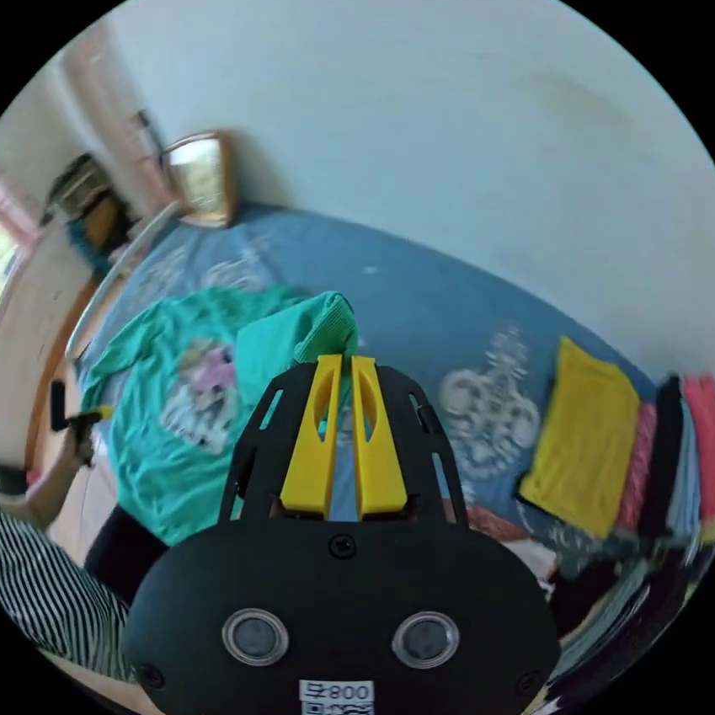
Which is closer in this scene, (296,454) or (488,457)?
(296,454)

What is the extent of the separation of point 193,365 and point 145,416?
0.689 feet

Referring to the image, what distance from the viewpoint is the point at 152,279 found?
657mm

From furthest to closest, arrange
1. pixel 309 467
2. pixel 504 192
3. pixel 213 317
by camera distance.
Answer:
pixel 213 317 → pixel 504 192 → pixel 309 467

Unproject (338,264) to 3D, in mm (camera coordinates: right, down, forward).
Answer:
(-46, -244, 585)

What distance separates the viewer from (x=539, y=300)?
1.749ft

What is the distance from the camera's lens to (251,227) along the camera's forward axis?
677 mm

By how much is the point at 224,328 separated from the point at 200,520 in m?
0.475

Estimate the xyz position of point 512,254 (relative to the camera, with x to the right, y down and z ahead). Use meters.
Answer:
(0.386, -0.253, 0.481)

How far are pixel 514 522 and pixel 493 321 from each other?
1.483ft

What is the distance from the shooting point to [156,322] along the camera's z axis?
557mm

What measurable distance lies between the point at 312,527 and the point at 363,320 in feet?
1.594

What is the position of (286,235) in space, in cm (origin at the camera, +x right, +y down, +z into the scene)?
(-21.1, -37.6, 64.5)

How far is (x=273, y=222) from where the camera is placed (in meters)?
0.673

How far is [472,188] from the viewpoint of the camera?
391 mm

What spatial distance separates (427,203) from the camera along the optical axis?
0.479 m

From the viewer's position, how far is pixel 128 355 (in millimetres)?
511

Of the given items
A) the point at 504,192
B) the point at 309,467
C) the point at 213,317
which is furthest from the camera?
the point at 213,317

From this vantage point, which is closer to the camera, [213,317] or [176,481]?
[176,481]

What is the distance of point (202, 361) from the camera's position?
51.7 cm

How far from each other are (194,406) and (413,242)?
714mm

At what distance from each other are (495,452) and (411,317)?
0.341 meters

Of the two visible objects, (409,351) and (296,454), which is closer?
(296,454)
